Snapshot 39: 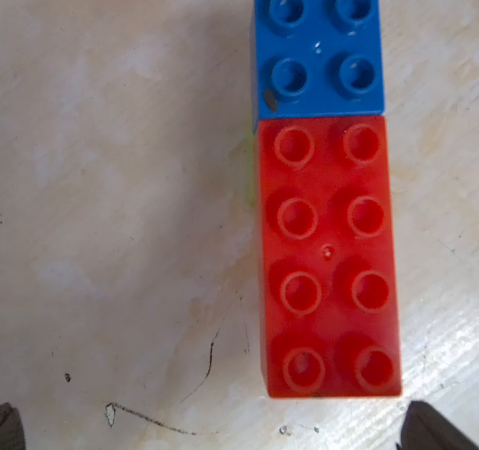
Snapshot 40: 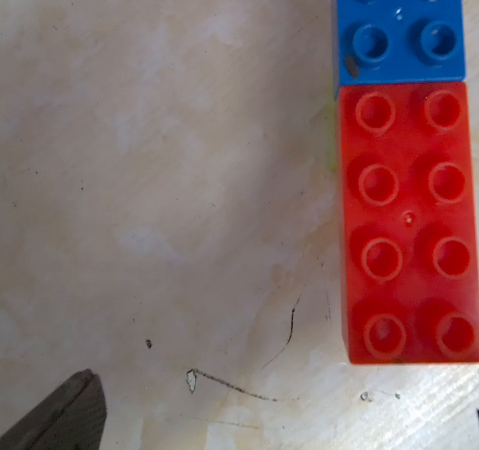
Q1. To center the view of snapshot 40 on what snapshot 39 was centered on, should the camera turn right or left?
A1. right

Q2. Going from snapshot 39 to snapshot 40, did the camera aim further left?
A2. yes

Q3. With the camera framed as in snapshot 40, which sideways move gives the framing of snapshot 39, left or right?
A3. right

